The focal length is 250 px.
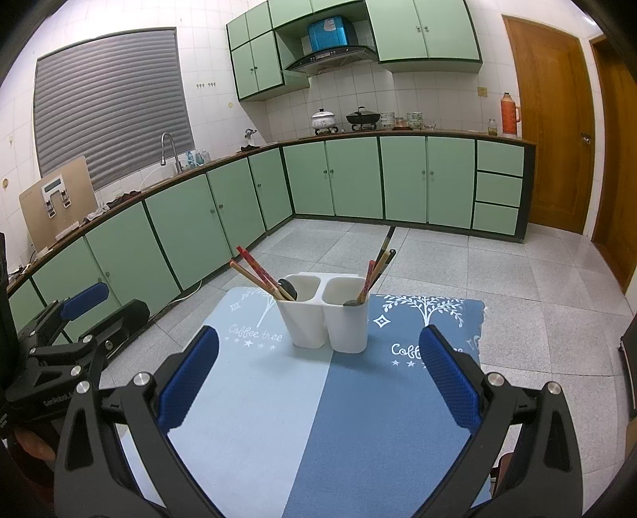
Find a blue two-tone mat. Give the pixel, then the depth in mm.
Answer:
(311,430), 292 mm

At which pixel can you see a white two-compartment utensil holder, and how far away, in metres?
[327, 315], 0.366 metres

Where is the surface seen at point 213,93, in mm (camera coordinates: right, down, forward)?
(-1052, -1669, 1843)

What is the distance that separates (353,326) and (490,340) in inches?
36.17

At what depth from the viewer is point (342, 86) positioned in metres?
1.96

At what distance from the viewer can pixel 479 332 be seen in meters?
0.42

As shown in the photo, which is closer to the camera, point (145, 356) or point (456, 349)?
point (456, 349)

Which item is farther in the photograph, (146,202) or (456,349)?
(146,202)

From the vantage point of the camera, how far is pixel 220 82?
6.098 feet

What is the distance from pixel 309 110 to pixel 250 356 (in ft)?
8.41

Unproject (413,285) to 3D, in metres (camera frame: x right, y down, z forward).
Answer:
(0.533, 0.138, 1.305)

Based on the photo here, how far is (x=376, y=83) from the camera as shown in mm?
1793

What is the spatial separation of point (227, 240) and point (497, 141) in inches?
81.33

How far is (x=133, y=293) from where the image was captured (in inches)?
45.95

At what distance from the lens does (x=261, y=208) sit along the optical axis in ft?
6.64

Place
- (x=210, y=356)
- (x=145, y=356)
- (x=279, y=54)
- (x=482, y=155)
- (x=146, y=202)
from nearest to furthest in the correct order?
(x=210, y=356), (x=145, y=356), (x=146, y=202), (x=482, y=155), (x=279, y=54)

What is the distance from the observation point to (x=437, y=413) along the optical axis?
276 mm

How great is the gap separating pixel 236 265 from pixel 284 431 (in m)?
0.26

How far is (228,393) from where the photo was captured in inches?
14.20
